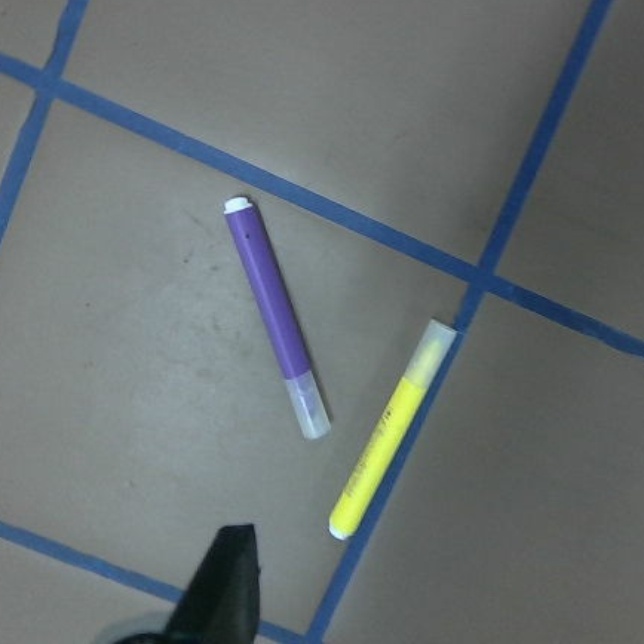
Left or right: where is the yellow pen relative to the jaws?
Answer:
For the yellow pen, it's left.
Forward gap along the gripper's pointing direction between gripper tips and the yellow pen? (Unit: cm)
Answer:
It's 21.2 cm.
